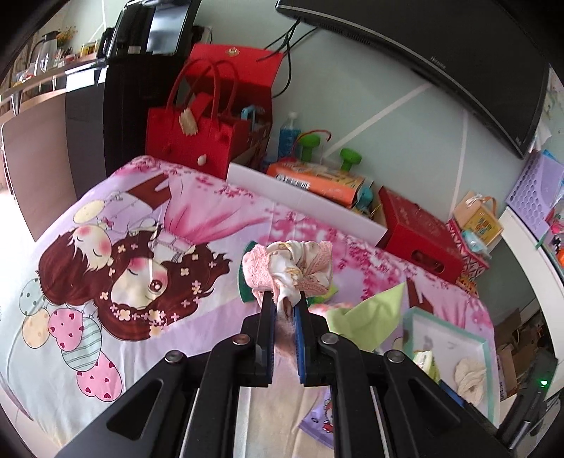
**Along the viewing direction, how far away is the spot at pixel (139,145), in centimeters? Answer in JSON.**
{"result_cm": 50.7}

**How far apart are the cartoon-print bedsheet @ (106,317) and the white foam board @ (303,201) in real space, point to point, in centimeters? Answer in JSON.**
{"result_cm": 44.3}

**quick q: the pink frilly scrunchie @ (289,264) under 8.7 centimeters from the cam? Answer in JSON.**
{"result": false}

